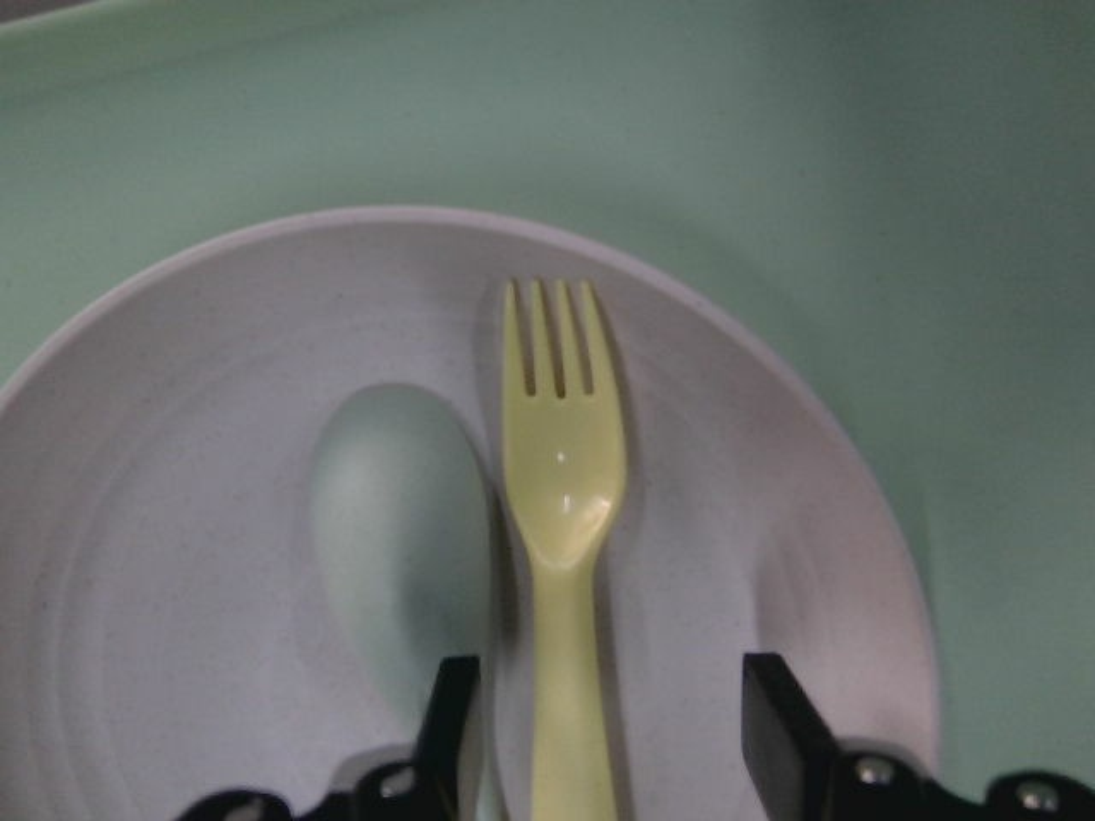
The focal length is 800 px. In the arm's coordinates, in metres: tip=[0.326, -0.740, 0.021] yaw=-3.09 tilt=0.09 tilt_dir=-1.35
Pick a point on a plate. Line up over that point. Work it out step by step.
Plate: at (173, 563)
Spot straight below the gripper: (609, 691)
Error right in the image ~ -0.092 m
Error up in the image ~ 0.029 m
Image right, in the arm's axes = (cos(yaw), sin(yaw)) = (cos(-3.09), sin(-3.09)) = (-0.999, -0.052)
Image up, in the arm's axes = (-sin(yaw), cos(yaw)) = (0.052, -0.999)
Move = error right * image right + error up * image up = -0.092 * (-0.999, -0.052) + 0.029 * (0.052, -0.999) = (0.093, -0.024) m
New position = tip + move = (0.326, -0.740) + (0.093, -0.024) = (0.419, -0.764) m
Distance to move = sqrt(0.093**2 + (-0.024)**2) = 0.096 m
Lined up already (within 0.02 m)? 0.096 >= 0.02, so no
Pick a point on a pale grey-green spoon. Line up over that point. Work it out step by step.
Pale grey-green spoon: at (402, 512)
Spot straight below the gripper: (609, 691)
Error right in the image ~ -0.040 m
Error up in the image ~ 0.039 m
Image right, in the arm's axes = (cos(yaw), sin(yaw)) = (cos(-3.09), sin(-3.09)) = (-0.999, -0.052)
Image up, in the arm's axes = (-sin(yaw), cos(yaw)) = (0.052, -0.999)
Move = error right * image right + error up * image up = -0.040 * (-0.999, -0.052) + 0.039 * (0.052, -0.999) = (0.042, -0.037) m
New position = tip + move = (0.326, -0.740) + (0.042, -0.037) = (0.368, -0.777) m
Distance to move = sqrt(0.042**2 + (-0.037)**2) = 0.056 m
Lined up already (within 0.02 m)? 0.056 >= 0.02, so no
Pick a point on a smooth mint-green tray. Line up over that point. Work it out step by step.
Smooth mint-green tray: at (856, 187)
Spot straight below the gripper: (609, 691)
Error right in the image ~ 0.054 m
Error up in the image ~ 0.103 m
Image right, in the arm's axes = (cos(yaw), sin(yaw)) = (cos(-3.09), sin(-3.09)) = (-0.999, -0.052)
Image up, in the arm's axes = (-sin(yaw), cos(yaw)) = (0.052, -0.999)
Move = error right * image right + error up * image up = 0.054 * (-0.999, -0.052) + 0.103 * (0.052, -0.999) = (-0.049, -0.106) m
New position = tip + move = (0.326, -0.740) + (-0.049, -0.106) = (0.277, -0.846) m
Distance to move = sqrt((-0.049)**2 + (-0.106)**2) = 0.117 m
Lined up already (within 0.02 m)? 0.117 >= 0.02, so no
